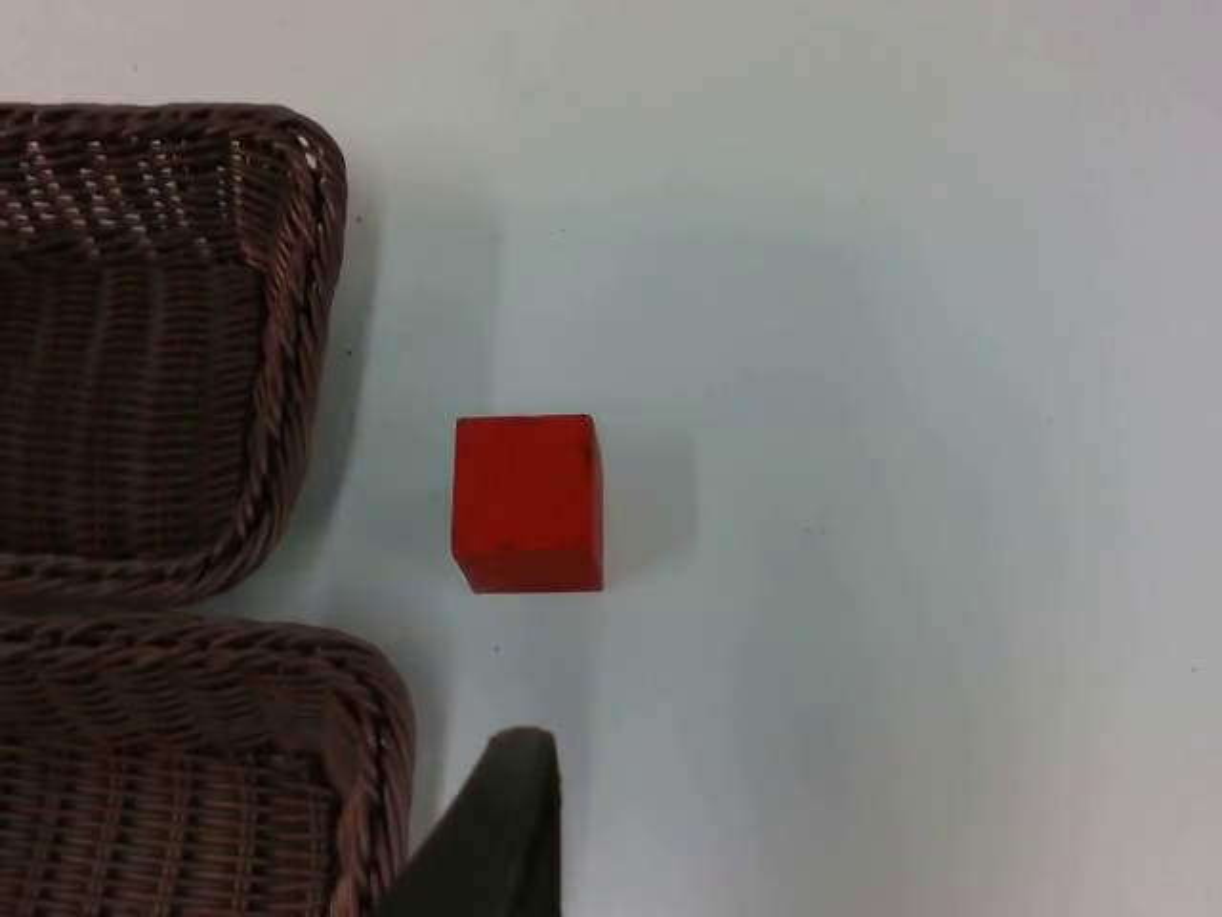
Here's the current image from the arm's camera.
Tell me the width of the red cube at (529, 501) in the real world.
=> 0.050 metres
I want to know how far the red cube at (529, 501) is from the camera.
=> 0.390 metres
